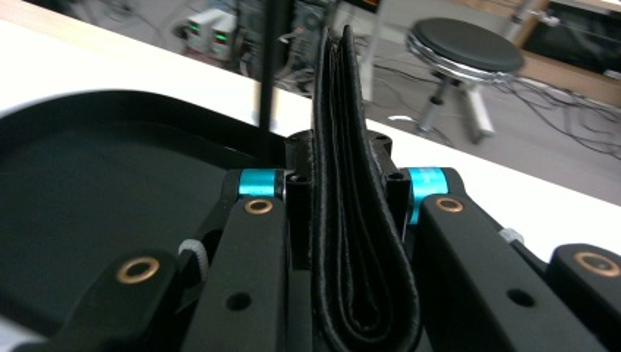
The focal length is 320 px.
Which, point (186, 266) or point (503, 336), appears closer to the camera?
point (503, 336)

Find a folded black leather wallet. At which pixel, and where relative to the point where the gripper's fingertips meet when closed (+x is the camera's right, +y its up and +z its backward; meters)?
(355,220), offset (0.003, -0.005, 0.031)

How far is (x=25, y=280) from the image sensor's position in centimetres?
15.8

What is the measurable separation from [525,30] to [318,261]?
2.37 m

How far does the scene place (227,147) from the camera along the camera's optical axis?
9.35 inches

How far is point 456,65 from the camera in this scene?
2.593 feet

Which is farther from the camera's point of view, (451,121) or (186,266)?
(451,121)

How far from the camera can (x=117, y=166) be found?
0.22m

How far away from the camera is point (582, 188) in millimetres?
1335

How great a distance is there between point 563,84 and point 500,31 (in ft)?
3.06

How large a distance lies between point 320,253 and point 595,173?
186.2 centimetres

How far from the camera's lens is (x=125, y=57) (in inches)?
12.59

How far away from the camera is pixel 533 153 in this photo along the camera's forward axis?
145.4cm

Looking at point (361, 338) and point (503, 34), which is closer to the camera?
point (361, 338)

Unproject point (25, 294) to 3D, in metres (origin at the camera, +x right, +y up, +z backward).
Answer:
(-0.138, -0.058, -0.154)

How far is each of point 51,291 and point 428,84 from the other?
187.4cm

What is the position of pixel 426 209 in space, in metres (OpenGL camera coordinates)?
(0.027, -0.008, -0.074)

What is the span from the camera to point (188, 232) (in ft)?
0.63
